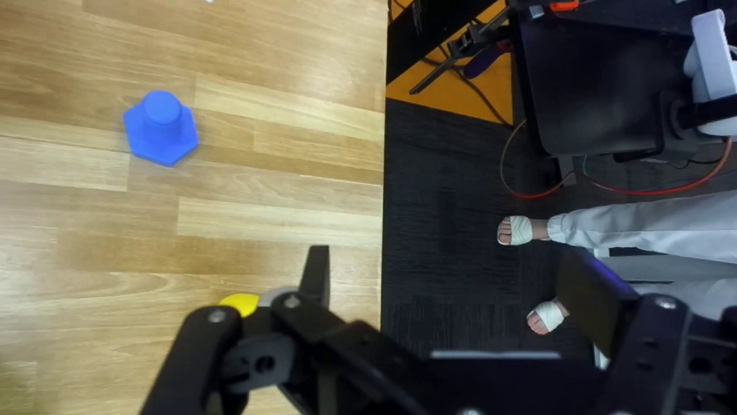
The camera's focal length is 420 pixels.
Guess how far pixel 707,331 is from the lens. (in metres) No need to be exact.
The camera is 0.11 metres from pixel 707,331.
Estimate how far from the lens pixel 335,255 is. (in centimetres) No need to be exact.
It's 34 centimetres away.
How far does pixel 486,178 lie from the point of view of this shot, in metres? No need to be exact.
Looks like 1.43 metres.
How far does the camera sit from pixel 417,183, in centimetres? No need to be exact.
I'd say 130 centimetres.
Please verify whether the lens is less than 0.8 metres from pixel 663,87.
Yes.
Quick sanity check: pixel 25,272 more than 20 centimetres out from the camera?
Yes.
